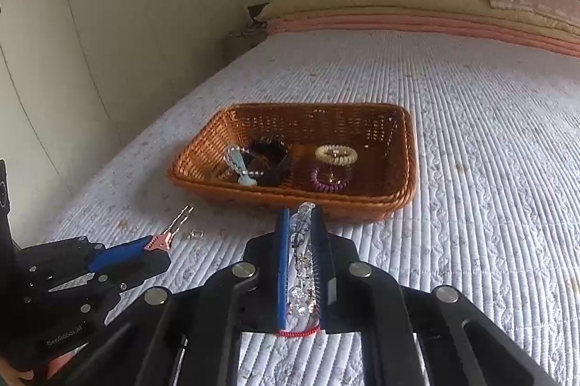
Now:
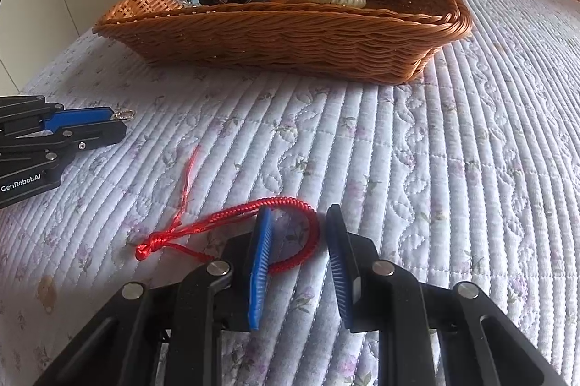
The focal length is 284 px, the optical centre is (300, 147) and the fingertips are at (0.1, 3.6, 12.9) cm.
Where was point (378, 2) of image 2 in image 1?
[366, 151]
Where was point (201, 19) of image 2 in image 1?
[249, 195]
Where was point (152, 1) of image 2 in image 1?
[204, 148]
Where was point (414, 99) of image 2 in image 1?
[385, 231]
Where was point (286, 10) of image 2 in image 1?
[300, 196]
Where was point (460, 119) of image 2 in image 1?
[412, 242]
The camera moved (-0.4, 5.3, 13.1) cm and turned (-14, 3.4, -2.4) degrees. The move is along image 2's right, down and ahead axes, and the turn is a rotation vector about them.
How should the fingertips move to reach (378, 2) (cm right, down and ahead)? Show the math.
In image 1: (366, 151)
Lens distortion: too large to triangulate
Depth by eye ≈ 25.7 cm
Right of the camera ≈ 8.0 cm
Down from the camera ≈ -15.0 cm
Offset = (right, down, depth) − fingertips = (8.0, -15.0, 25.7) − (0.1, 3.6, 12.9) = (7.9, -18.6, 12.8) cm
Between the fingers? no
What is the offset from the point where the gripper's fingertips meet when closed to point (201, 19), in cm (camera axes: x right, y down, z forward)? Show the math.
In image 1: (249, 195)
Lens distortion: too large to triangulate
Depth by eye ≈ 14.2 cm
Right of the camera ≈ -5.6 cm
Down from the camera ≈ -7.3 cm
Offset = (right, down, depth) − fingertips = (-5.6, -7.3, 14.2) − (0.1, 3.6, 12.9) = (-5.7, -10.9, 1.3) cm
Between the fingers? no
